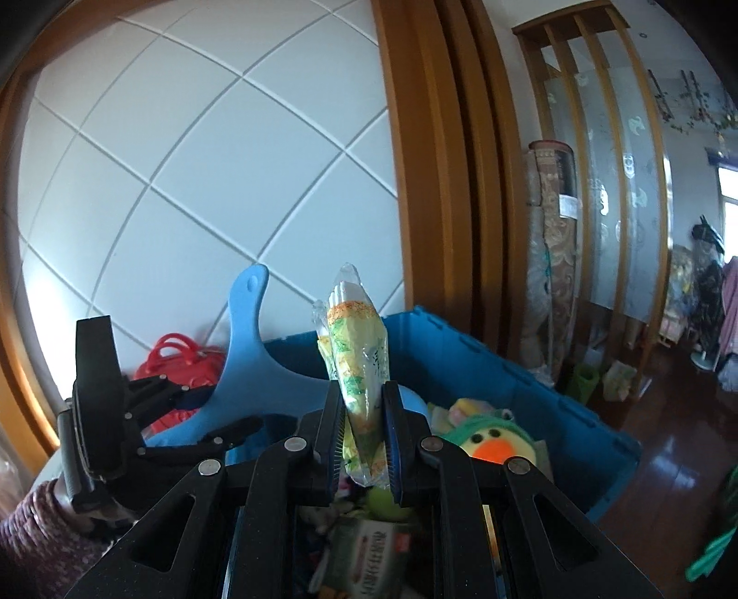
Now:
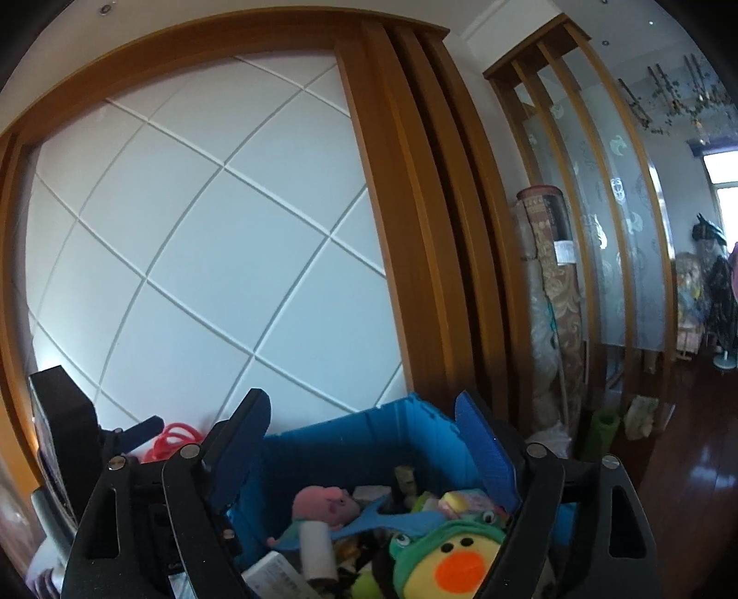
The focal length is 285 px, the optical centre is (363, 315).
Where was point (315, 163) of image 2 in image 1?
[337, 81]
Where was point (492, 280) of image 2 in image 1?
[498, 216]
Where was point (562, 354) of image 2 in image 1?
[552, 301]
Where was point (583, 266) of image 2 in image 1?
[583, 224]
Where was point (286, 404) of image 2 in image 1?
[286, 311]
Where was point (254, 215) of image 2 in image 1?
[270, 124]
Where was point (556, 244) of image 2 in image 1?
[561, 197]
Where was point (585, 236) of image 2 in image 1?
[589, 198]
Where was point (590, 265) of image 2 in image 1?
[590, 225]
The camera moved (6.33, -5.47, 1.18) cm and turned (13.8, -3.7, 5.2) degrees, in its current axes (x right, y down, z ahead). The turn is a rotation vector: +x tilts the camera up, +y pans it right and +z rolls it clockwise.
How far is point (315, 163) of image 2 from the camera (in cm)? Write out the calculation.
Match in image 1: (337, 81)
Lens distortion: too large to triangulate
Estimated depth ≈ 82.1 cm
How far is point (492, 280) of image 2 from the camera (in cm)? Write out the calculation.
Match in image 1: (498, 216)
Lens distortion: too large to triangulate
Estimated depth ≈ 85.1 cm
